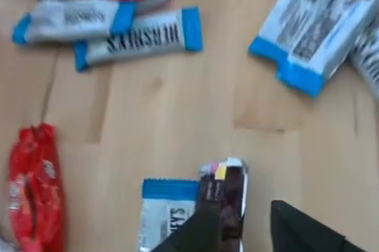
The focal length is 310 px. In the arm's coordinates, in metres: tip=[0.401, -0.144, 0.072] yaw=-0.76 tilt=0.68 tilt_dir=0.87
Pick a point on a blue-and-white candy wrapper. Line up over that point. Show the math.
Blue-and-white candy wrapper: pixel (143, 37)
Where the gripper would land: (243, 232)
Offset right in the picture ≈ -0.065 m
Offset up in the picture ≈ 0.132 m
Picture right, in the arm's axes = (cos(yaw), sin(yaw)) = (cos(-0.76), sin(-0.76)) = (0.725, -0.689)
Picture up, in the arm's axes = (-sin(yaw), cos(yaw)) = (0.689, 0.725)
Move = offset right · picture right + offset up · picture up = -0.065 · (0.725, -0.689) + 0.132 · (0.689, 0.725) = (0.044, 0.140) m
New position = tip + move = (0.401, -0.144) + (0.044, 0.140) = (0.445, -0.004) m
Length of the move = √(0.044² + 0.140²) = 0.147 m
Lined up already (within 0.02 m)? 0.147 ≥ 0.02, so no
